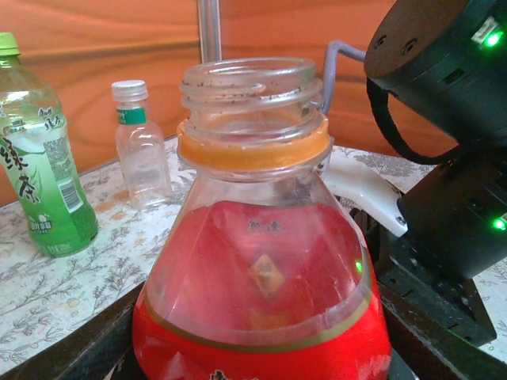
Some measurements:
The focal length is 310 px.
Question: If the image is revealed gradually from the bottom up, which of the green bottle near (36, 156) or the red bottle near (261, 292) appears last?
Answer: the green bottle

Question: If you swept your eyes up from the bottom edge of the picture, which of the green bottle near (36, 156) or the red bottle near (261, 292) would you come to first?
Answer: the red bottle

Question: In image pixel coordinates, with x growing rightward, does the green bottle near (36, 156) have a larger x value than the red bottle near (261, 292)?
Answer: no

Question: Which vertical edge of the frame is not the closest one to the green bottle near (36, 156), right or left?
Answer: right

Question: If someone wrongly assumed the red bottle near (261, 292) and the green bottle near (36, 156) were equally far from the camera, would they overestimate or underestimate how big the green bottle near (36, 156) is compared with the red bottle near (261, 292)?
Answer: underestimate

